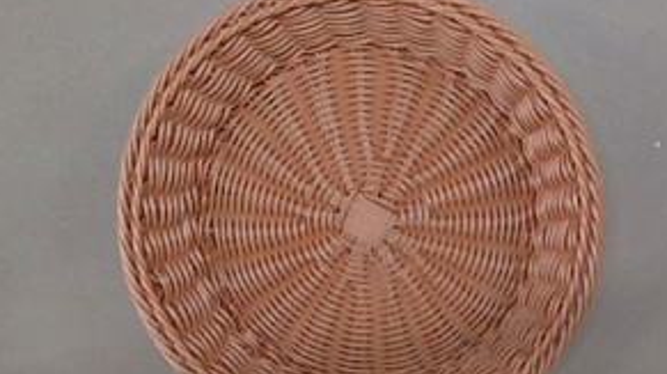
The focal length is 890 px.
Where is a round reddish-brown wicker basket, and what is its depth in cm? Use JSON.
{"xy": [363, 177], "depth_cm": 56.9}
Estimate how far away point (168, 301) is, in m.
0.56
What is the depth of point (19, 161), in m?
0.58
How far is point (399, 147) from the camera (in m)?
0.57
